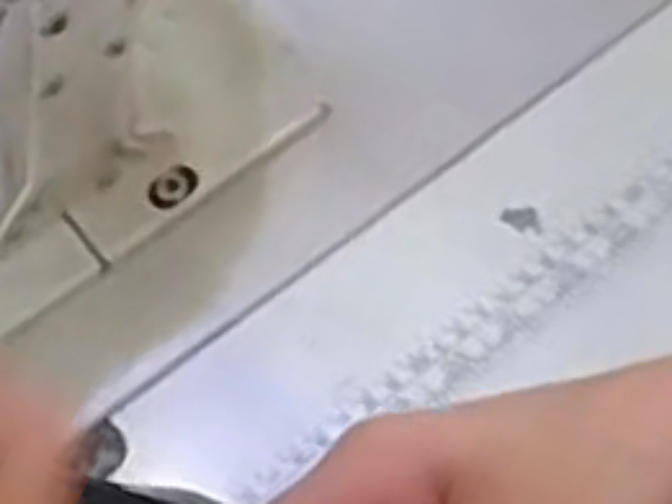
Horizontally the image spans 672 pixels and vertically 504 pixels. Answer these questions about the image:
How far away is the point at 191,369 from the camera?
0.52 m

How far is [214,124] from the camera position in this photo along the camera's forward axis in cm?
54.4

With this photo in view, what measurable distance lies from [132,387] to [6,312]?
0.05 metres

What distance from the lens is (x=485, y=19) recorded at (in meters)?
0.59

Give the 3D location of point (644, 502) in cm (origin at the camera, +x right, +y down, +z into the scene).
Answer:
(7.2, 5.9, 37.5)

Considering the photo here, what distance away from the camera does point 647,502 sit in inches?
14.76

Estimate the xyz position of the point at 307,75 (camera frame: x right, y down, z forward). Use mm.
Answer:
(-10, -63, 563)

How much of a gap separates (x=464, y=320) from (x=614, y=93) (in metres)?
0.11

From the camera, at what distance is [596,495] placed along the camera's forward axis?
0.37m

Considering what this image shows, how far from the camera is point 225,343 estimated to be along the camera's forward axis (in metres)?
0.52

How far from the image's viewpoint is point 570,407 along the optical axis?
1.276ft

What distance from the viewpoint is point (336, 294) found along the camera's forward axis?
20.73 inches

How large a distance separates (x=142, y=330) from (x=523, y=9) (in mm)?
191

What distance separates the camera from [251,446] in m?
0.51

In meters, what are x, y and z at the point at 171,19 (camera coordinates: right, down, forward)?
(-0.057, -0.081, 0.545)

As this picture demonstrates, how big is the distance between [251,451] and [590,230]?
142 mm

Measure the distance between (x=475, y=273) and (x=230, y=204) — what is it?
0.282 feet

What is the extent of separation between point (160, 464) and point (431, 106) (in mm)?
166
